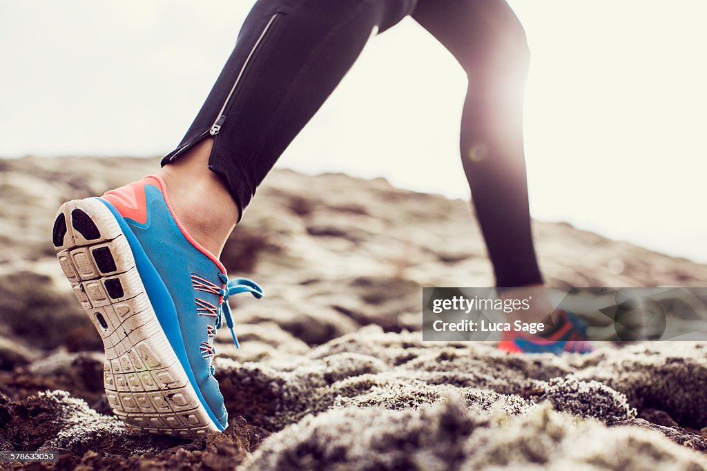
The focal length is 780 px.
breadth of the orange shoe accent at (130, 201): 3.8 cm
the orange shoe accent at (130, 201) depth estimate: 71.5 cm
